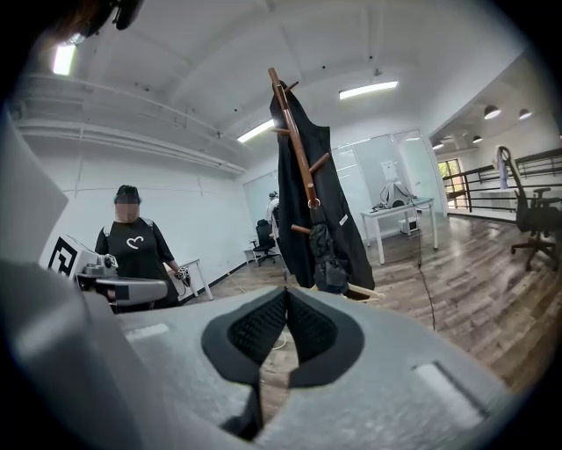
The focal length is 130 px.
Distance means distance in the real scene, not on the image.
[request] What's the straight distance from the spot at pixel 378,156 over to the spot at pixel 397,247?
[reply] 223.2 cm
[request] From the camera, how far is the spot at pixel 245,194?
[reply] 413.6 cm
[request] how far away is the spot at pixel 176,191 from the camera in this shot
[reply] 235.8 cm
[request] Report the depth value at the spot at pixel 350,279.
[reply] 45.3 cm
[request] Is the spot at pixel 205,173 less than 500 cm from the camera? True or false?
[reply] True
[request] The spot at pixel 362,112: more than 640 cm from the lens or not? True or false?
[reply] False
